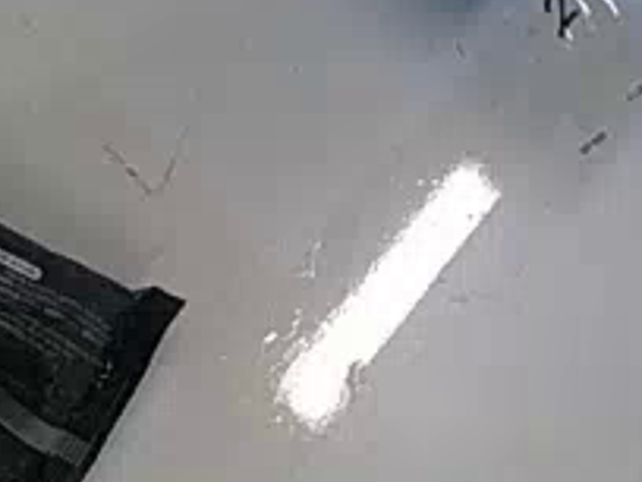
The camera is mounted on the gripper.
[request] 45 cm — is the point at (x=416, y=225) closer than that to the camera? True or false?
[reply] true
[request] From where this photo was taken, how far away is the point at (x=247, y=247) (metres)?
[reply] 0.220 m
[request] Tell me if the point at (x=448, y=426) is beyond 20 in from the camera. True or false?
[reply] false
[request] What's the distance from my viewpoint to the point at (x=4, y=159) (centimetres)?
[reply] 18.4 cm
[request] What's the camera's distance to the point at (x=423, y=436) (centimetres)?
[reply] 25.2 cm
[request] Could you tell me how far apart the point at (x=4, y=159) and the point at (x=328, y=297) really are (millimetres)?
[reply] 113 mm
